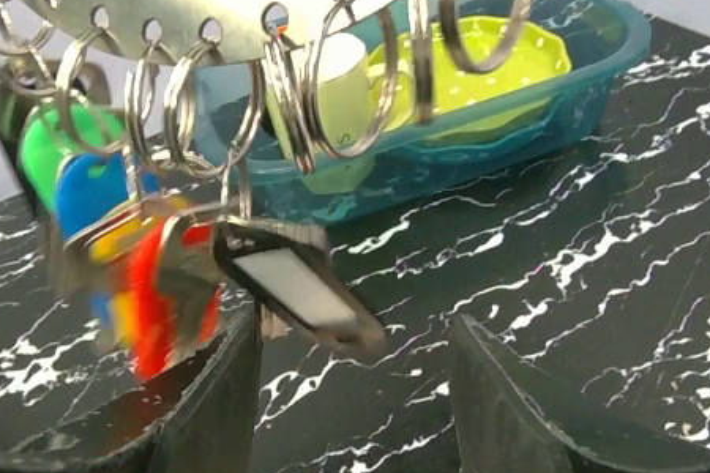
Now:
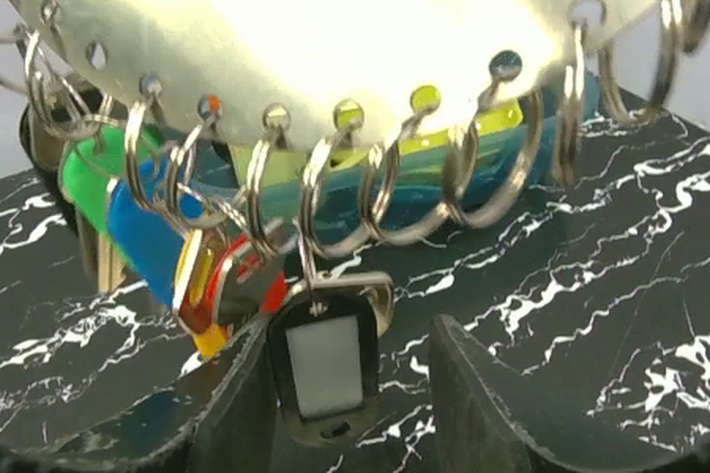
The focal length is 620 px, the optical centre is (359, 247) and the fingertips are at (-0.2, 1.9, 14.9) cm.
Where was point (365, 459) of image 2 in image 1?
[414, 418]
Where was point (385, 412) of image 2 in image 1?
[435, 371]
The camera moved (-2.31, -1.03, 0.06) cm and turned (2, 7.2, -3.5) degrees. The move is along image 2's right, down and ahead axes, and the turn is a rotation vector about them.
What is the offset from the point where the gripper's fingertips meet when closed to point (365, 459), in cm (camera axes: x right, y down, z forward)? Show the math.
Same point in image 1: (414, 418)
Lens distortion: small
Corrected for the turn = (414, 418) rotated by (-2, -7.2, 3.5) degrees = (325, 442)
Shift in x = 325 − 365 = -40 px
Pixels from centre = 325 − 359 = -34 px
Depth = (focal length × move right − pixels from centre × move ahead) / shift = (620 × (-2.31) − (-34) × 0.06) / (-40) = (-1432.2 − (-2.04)) / (-40) = -1430.16 / (-40) = 35.8 cm
Right of the camera = (x − centre x) × depth / focal length = (365 − 359) × 35.8 / 620 = 0.3 cm
Down from the camera = (y − centre y) × depth / focal length = (459 − 247) × 35.8 / 620 = 12.2 cm
Offset = (right, down, depth) − fingertips = (0.3, 12.2, 35.8) − (-0.2, 1.9, 14.9) = (0.5, 10.3, 20.9) cm
Between the fingers? no
